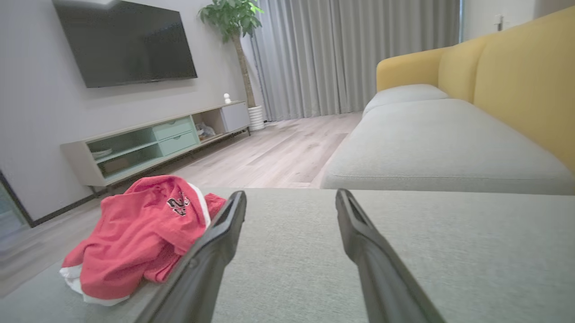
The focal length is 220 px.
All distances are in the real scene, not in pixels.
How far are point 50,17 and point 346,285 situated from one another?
257.6 centimetres

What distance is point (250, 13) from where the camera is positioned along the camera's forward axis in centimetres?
286.9

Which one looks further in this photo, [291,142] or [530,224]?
[291,142]

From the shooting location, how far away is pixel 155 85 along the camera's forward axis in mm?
2276

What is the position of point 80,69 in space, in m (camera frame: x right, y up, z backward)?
(-1.606, 0.853, -1.636)

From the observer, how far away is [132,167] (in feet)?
6.318

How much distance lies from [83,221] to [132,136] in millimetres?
904

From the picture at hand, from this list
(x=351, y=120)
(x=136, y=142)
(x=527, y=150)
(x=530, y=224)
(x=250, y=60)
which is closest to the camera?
(x=530, y=224)

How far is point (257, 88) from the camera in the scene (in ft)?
12.686

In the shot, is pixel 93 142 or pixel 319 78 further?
pixel 319 78

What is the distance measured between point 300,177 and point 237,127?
1.748 m

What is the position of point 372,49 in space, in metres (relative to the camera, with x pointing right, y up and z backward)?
(1.183, 1.832, -3.059)

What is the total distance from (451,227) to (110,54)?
2.560m

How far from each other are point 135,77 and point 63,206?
1.260 m

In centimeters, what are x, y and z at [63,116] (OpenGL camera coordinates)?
(-172.8, 48.6, -162.4)

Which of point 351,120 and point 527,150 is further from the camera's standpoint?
point 351,120

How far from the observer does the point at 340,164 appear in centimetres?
63.5

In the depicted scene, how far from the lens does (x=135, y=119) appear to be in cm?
211.9

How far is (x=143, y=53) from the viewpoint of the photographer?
2062mm

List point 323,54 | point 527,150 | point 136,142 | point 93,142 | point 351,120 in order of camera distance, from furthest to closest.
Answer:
point 323,54
point 351,120
point 136,142
point 93,142
point 527,150

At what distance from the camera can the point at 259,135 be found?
3.129m

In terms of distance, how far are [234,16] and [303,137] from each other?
187.9 centimetres

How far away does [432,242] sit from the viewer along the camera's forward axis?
251 mm
